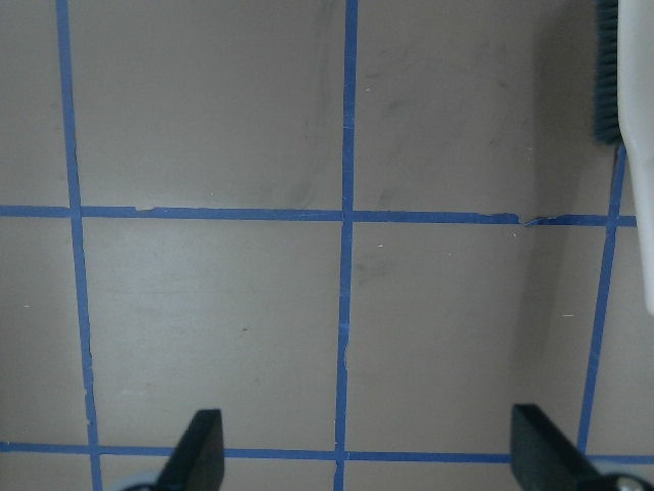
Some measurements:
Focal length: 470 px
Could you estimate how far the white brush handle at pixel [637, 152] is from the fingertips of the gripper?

Distance is 12.8 in.

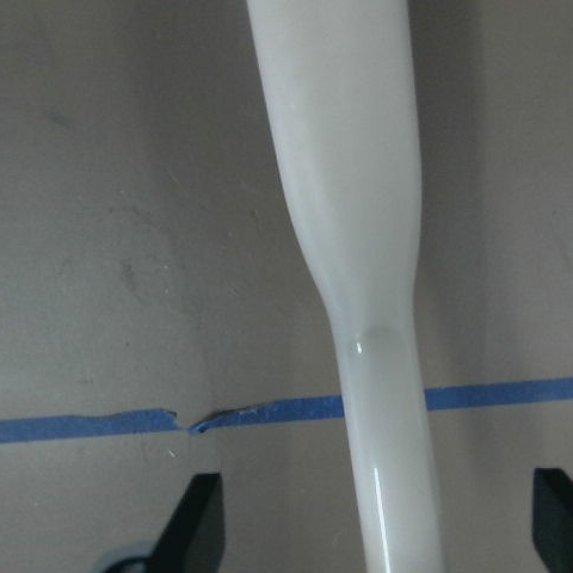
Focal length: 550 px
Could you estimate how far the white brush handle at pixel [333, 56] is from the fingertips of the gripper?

Distance is 4.7 in.

